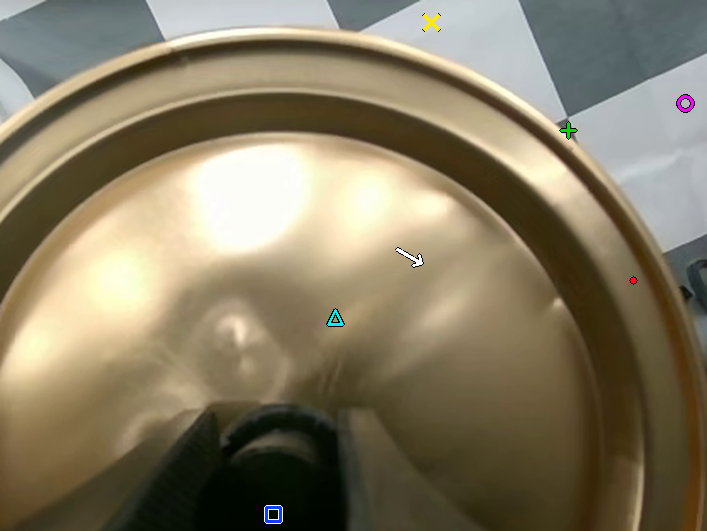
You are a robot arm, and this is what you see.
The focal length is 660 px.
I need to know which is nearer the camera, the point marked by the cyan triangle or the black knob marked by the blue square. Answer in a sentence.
For the point marked by the cyan triangle versus the black knob marked by the blue square, closer to the camera is the black knob marked by the blue square.

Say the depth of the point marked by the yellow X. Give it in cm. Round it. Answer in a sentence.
As far as I can tell, the point marked by the yellow X is 61 centimetres from the camera.

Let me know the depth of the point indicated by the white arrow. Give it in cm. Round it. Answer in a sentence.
From the lens, the point indicated by the white arrow is about 15 centimetres away.

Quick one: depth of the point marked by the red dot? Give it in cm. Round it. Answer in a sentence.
The photo places the point marked by the red dot at a depth of 14 centimetres.

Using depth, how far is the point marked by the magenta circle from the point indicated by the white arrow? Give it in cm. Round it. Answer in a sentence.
Between the point marked by the magenta circle and the point indicated by the white arrow, the distance is 55 centimetres.

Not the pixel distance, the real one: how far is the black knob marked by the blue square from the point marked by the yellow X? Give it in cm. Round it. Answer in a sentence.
The vector from the black knob marked by the blue square to the point marked by the yellow X has a length of 58 centimetres.

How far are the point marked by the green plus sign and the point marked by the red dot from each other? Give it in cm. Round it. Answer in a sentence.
The straight-line distance between the point marked by the green plus sign and the point marked by the red dot is 51 centimetres.

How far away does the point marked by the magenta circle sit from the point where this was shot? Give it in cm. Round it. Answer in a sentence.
As far as I can tell, the point marked by the magenta circle is 59 centimetres from the camera.

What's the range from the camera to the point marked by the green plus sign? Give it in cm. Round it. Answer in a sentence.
Relative to the camera, the point marked by the green plus sign sits at a depth of 62 centimetres.

